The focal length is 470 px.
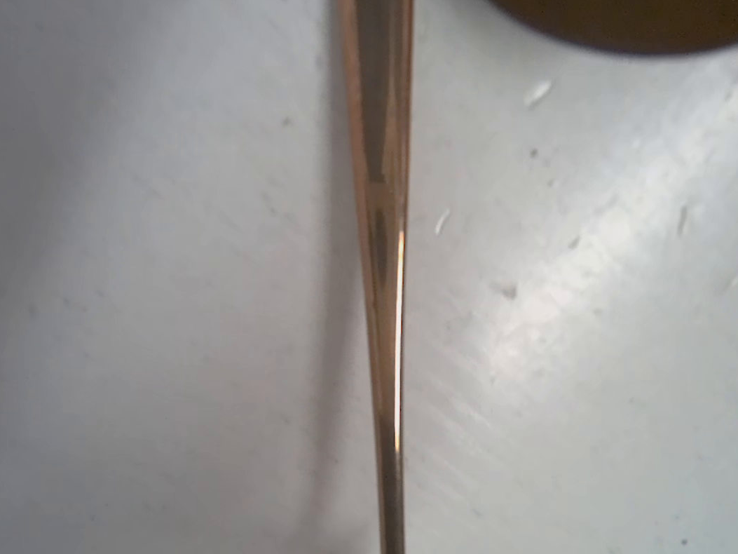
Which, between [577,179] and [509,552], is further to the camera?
[509,552]

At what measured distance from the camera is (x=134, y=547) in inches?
4.11

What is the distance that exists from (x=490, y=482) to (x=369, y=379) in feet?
0.12

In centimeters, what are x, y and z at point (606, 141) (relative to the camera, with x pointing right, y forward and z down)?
(4.0, 8.3, -2.0)

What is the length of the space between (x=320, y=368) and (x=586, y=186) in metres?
0.06

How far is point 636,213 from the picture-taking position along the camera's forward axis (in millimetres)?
86

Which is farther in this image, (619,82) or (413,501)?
(413,501)

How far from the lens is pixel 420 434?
9.7 cm

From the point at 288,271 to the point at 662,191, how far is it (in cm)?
6.7

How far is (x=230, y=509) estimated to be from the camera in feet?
0.33

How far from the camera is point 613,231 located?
87 millimetres

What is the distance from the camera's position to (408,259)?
0.09m

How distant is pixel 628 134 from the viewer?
0.08 metres

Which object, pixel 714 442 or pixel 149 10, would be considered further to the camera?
pixel 714 442

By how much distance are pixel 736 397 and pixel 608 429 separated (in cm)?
2.7

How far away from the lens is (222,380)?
93 millimetres

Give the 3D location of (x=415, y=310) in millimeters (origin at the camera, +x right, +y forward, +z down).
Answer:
(9, 90, 7)

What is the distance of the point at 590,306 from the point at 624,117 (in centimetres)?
3.1

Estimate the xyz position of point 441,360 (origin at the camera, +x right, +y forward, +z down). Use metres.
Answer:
(0.015, 0.093, 0.016)

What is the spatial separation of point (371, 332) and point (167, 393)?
4.4cm

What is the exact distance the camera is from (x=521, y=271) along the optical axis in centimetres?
8.8
